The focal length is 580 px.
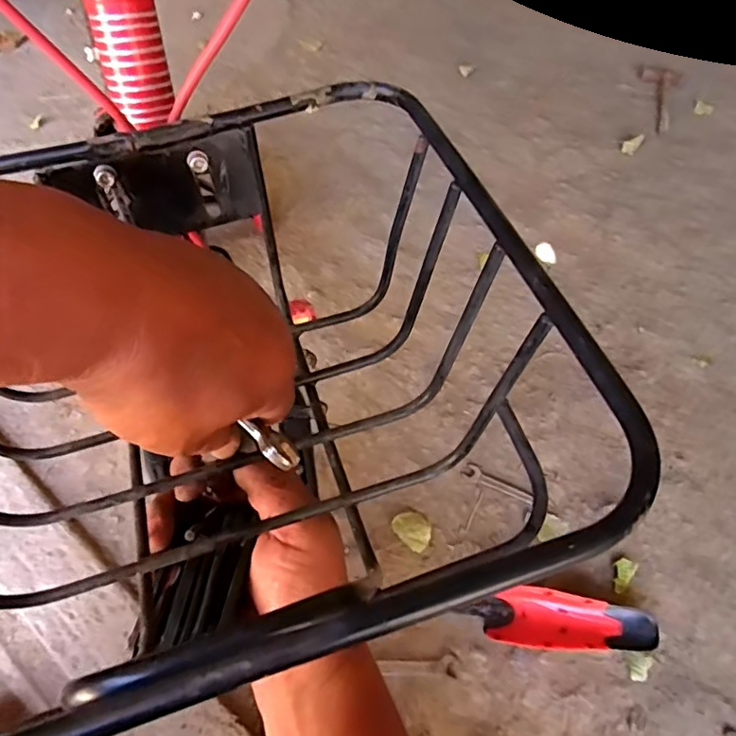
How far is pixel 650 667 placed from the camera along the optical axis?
0.79 metres

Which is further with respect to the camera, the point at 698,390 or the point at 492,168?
the point at 492,168

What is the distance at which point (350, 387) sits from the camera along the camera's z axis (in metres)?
1.05

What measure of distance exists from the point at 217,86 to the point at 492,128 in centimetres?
73.5

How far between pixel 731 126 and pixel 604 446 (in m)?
1.12

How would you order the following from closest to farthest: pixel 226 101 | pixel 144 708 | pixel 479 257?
pixel 144 708, pixel 479 257, pixel 226 101

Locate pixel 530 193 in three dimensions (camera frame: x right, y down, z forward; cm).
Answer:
(37.9, -40.8, 135.2)

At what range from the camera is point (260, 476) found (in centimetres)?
30.0

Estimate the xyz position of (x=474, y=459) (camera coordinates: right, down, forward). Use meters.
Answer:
(0.181, 0.155, 0.982)

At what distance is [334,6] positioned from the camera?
5.612ft

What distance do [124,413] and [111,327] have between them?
0.142ft

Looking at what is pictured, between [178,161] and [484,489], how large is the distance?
0.78 metres

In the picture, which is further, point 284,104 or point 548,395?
point 548,395

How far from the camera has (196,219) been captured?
301mm

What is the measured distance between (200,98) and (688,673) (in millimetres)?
1615

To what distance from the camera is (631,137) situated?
146.8cm

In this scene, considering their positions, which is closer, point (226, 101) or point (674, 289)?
point (674, 289)

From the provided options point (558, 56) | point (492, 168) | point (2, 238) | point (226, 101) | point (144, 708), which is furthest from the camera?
point (558, 56)

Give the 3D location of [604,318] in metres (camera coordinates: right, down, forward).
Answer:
(0.474, -0.099, 1.157)

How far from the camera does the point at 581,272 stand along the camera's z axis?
123.7 cm

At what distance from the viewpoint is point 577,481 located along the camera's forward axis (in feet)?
3.06

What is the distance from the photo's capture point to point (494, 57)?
1702 mm

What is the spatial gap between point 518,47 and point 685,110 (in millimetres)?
514
